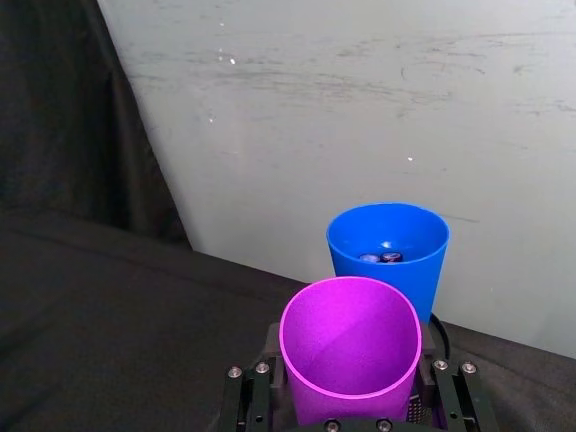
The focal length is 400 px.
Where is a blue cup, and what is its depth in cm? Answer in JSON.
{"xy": [378, 228], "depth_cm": 23.9}
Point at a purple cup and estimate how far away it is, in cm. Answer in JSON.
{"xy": [350, 328], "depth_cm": 16.3}
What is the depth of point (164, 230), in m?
0.951
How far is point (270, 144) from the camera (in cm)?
74.2
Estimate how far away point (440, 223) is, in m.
0.214
